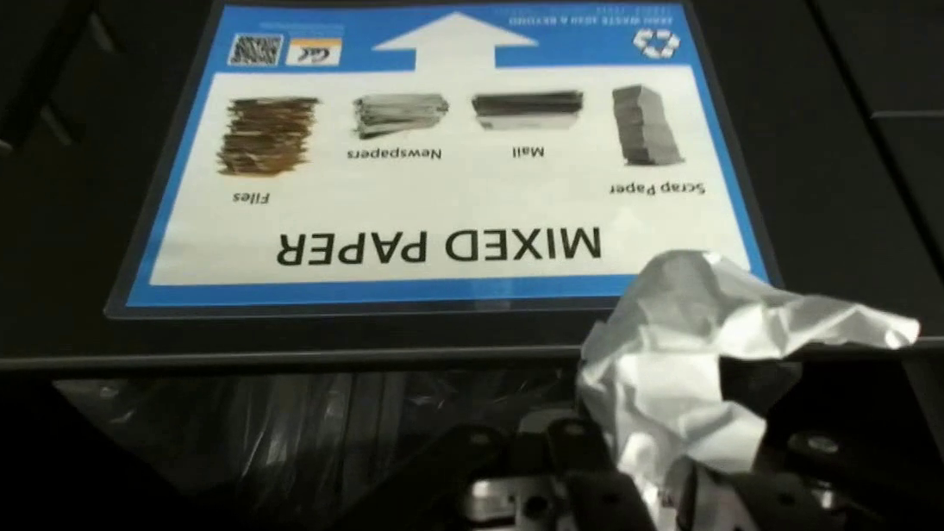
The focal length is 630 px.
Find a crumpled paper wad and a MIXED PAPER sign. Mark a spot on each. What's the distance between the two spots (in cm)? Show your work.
Crumpled paper wad: at (672, 378), depth ≈ 13.8 cm
MIXED PAPER sign: at (440, 205), depth ≈ 30.6 cm
Gap in the image plane ≈ 9.4 cm
Depth gap = 30.6 − 13.8 = 16.8 cm
Distance = √(gap in the image plane² + depth gap²) = √(9.4² + 16.8²) = 19.3 cm
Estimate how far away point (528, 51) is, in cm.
37.1
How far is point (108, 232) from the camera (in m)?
0.295
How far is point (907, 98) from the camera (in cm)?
35.3
